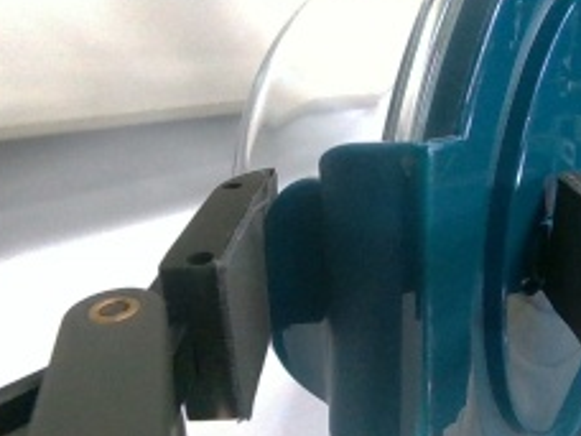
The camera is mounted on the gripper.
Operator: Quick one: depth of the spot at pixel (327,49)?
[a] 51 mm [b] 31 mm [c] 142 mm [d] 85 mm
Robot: c
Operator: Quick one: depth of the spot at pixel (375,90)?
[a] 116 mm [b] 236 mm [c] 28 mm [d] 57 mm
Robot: a
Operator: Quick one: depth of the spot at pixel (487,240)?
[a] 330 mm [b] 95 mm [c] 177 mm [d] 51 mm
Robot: b
